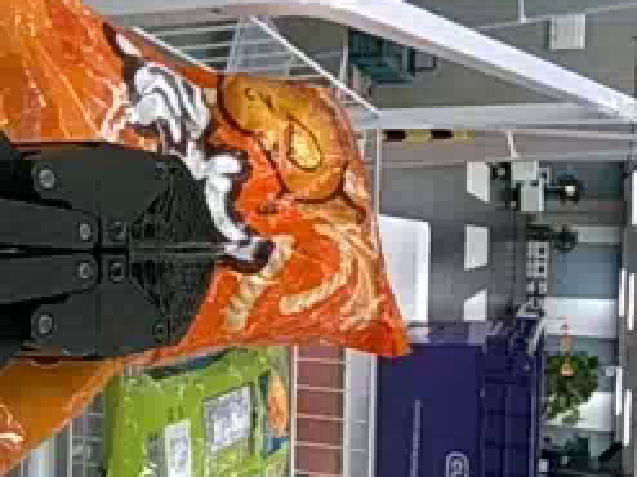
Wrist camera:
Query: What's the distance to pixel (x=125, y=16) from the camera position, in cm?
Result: 29.6
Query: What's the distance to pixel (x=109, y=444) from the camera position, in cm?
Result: 32.4
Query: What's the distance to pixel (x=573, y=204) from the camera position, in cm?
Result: 767.6
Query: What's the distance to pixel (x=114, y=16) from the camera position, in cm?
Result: 29.7
